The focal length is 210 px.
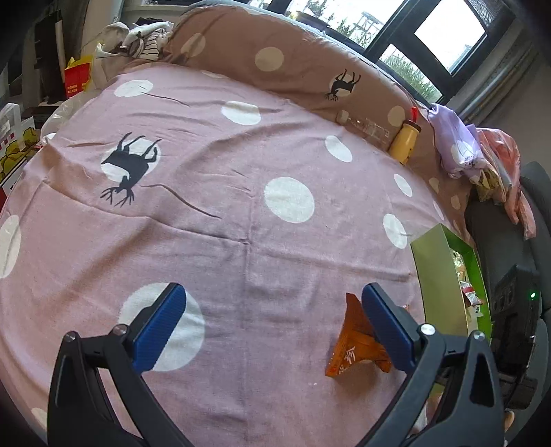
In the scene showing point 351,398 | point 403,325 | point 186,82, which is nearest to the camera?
point 403,325

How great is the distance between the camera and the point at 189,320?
0.463 feet

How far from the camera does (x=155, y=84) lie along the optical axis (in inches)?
10.39

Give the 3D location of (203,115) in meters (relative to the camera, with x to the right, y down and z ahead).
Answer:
(-0.107, -0.161, 0.268)

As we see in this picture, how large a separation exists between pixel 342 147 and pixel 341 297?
302mm

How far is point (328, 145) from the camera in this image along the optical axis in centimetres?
36.7

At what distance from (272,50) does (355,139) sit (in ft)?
0.989

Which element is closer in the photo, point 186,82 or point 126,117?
point 126,117

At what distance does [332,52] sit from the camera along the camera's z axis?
0.390 metres

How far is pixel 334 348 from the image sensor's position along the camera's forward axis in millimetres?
173

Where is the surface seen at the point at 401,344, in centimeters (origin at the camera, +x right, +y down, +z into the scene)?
(5.0, 4.7, 6.3)

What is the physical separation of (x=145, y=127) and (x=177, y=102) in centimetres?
8.0

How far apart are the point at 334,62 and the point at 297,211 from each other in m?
0.447

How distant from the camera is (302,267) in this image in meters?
0.211

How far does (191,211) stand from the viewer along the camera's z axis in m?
0.190

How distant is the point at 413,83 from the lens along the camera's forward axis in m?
0.961

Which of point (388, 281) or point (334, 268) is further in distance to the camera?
point (388, 281)

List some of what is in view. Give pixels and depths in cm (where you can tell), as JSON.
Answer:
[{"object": "clear bottle", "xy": [365, 124]}, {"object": "packet", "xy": [355, 347], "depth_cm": 14.7}, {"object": "yellow bottle", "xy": [405, 141], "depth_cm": 50.8}, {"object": "brown dotted bolster", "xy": [293, 69], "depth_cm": 41.7}]
